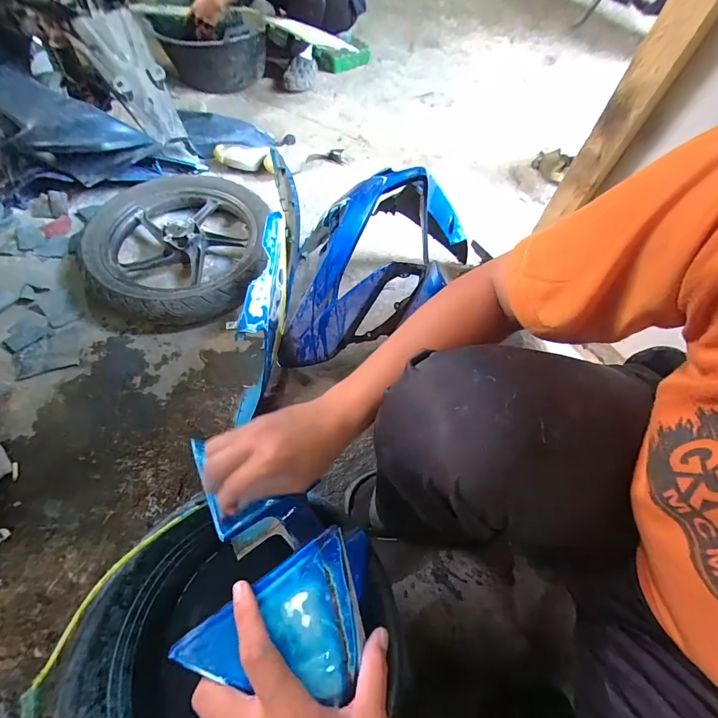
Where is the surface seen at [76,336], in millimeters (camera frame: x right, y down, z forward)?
(-655, -54, 867)

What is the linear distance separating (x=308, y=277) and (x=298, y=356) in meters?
0.342

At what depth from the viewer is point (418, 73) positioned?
1581 mm

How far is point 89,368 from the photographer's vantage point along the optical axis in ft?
2.710

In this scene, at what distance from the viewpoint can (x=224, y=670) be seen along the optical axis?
0.254 meters

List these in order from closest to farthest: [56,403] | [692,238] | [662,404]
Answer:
[692,238] < [662,404] < [56,403]

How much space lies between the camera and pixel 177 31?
4.450ft

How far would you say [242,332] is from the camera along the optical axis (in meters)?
0.732

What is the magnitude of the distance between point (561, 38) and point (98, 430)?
2.461 meters

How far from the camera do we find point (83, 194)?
1075 millimetres

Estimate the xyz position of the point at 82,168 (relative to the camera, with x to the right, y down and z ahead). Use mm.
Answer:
(-777, -540, 1043)

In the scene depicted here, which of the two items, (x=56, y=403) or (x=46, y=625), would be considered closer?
(x=46, y=625)

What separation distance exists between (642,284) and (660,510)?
157 mm

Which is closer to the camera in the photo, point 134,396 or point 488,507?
point 488,507

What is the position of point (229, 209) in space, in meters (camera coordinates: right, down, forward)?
(-0.375, -0.436, 1.067)

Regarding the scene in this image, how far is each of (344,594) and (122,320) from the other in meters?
0.869

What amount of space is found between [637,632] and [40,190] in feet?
5.163

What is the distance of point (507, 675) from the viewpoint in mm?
540

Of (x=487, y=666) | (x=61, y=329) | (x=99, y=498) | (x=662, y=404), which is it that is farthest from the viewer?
(x=61, y=329)

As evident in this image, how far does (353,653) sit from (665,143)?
774 mm

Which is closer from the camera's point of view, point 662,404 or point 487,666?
point 662,404

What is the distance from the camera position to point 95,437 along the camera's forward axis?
744 mm

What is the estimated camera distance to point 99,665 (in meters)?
0.393
